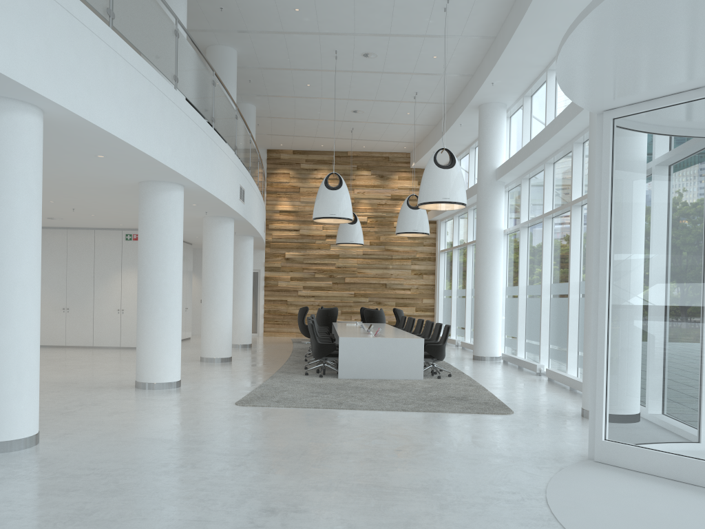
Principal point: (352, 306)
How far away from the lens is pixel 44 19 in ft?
17.2

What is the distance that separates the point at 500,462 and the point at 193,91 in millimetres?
6976

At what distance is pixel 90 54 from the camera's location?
5.98 meters

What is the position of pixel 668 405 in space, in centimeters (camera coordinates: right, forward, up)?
(259, 499, -81)

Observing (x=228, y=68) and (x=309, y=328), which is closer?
(x=309, y=328)

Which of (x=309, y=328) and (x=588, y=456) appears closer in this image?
(x=588, y=456)

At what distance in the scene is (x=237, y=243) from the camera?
16714 mm

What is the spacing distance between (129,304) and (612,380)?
13097 millimetres

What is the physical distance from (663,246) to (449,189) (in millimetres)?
5745

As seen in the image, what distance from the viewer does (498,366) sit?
13.5 m

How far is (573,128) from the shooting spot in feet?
32.9

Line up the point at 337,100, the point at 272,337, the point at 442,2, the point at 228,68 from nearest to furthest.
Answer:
the point at 442,2 → the point at 228,68 → the point at 337,100 → the point at 272,337

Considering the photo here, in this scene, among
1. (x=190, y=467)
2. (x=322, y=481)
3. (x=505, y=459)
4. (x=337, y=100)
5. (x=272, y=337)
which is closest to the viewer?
(x=322, y=481)

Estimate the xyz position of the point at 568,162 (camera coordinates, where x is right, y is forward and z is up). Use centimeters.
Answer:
(402, 1137, 269)

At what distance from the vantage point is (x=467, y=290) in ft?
61.0

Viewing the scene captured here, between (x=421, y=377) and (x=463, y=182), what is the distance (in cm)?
351

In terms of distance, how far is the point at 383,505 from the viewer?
4.20 metres

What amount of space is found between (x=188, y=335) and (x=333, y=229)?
634cm

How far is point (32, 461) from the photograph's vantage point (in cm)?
509

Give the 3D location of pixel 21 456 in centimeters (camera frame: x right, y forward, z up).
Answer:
(-285, 525, -129)

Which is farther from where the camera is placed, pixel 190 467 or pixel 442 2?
pixel 442 2

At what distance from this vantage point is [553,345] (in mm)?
11976

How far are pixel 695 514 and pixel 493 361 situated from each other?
33.8 feet
